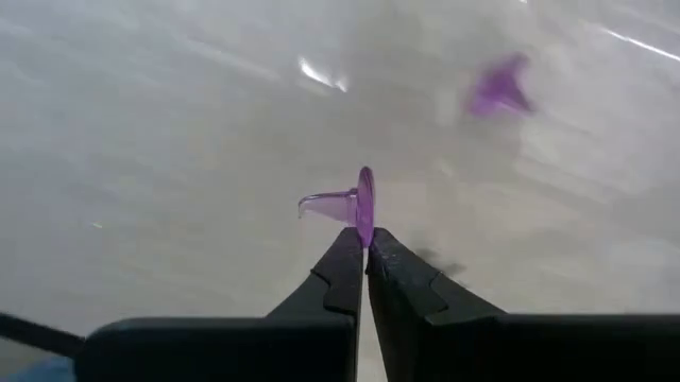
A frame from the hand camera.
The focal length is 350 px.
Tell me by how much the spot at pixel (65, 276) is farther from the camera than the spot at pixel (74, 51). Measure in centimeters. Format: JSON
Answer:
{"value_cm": 4.3}
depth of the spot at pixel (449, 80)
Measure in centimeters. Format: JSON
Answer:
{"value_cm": 12.2}
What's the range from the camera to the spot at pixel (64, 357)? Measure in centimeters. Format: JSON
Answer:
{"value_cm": 19.5}
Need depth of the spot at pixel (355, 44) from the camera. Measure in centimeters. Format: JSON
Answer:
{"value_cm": 12.0}
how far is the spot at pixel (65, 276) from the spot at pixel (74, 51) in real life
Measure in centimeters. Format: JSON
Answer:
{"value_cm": 11.1}
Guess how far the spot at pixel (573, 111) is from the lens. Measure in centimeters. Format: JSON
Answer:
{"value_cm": 12.2}
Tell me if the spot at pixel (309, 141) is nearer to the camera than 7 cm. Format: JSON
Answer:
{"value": false}
